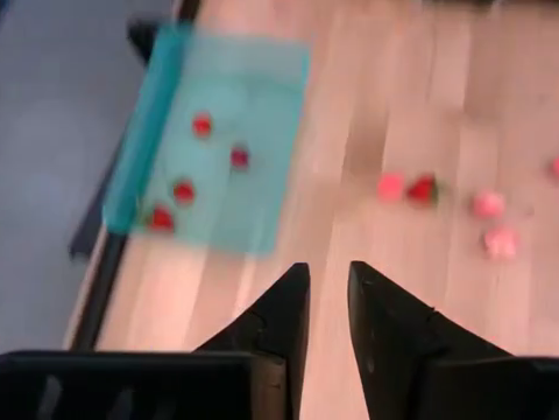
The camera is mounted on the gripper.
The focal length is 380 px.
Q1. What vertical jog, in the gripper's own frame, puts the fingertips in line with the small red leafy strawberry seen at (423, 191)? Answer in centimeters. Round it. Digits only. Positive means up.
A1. -7

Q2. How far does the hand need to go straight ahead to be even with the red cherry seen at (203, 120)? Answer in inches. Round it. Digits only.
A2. 16

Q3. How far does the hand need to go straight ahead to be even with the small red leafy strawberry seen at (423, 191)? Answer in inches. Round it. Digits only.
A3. 13

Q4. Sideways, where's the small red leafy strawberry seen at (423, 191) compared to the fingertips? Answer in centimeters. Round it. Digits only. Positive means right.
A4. 14

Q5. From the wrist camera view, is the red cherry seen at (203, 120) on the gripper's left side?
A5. yes

